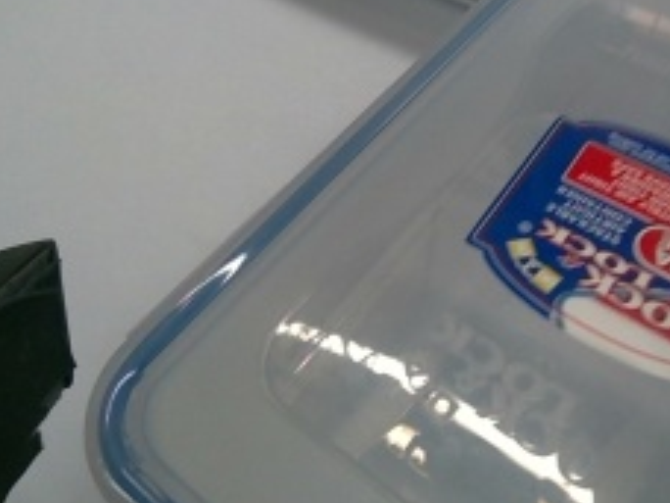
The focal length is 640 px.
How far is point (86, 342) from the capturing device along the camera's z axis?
192mm

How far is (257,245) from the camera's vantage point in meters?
0.208

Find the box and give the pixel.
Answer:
(615, 136)

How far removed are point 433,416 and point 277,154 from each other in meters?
0.108

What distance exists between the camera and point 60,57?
0.262 metres

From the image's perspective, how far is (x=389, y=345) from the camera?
19.1 cm

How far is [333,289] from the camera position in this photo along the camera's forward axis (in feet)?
0.661

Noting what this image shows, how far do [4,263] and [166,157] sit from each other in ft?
0.518

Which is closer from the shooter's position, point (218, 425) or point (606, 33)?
point (218, 425)

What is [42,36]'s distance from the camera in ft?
0.881

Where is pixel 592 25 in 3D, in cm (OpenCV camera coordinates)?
(10.2, -9.0, 25.1)

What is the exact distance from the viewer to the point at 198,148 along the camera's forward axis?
0.234 metres

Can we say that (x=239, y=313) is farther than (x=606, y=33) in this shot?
No

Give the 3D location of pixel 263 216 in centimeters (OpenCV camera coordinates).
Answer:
(-2.4, -1.2, 21.2)

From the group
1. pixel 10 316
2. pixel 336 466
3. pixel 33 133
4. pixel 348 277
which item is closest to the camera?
pixel 10 316

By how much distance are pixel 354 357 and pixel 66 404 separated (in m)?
0.083

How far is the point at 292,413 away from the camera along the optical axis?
0.590ft

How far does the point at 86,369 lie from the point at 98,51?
0.143 metres
